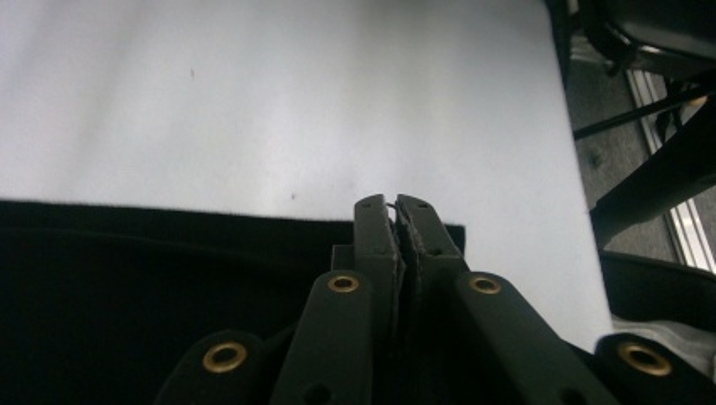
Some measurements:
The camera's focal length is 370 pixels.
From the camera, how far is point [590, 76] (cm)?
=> 107.4 centimetres
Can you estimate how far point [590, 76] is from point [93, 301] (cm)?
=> 129.5 centimetres
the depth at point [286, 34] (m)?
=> 0.164 metres
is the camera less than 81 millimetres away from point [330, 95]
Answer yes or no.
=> No
